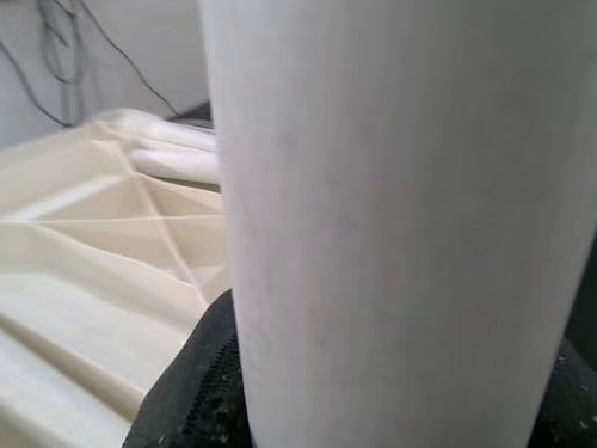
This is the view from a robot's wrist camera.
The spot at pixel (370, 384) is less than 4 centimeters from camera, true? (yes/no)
No.
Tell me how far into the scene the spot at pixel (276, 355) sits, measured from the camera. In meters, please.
0.057
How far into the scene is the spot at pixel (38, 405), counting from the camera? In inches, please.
9.2
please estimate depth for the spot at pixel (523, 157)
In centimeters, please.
4.8
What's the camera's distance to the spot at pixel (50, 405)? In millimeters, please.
234
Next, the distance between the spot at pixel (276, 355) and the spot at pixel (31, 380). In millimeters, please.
240
